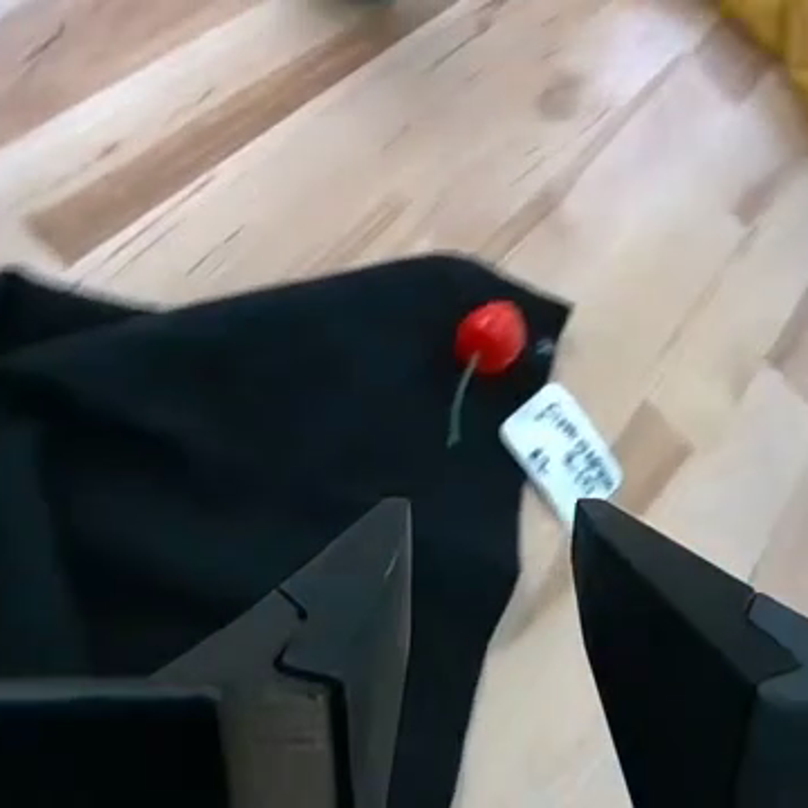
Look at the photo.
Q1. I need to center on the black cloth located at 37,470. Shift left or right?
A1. left

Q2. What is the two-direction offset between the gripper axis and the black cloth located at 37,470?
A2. The in-plane displacement from the gripper axis to the black cloth located at 37,470 amounts to 0.114 metres left and 0.023 metres down.

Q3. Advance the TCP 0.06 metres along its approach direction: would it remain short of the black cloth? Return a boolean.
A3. true

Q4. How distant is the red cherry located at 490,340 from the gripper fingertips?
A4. About 0.161 metres from the red cherry located at 490,340.

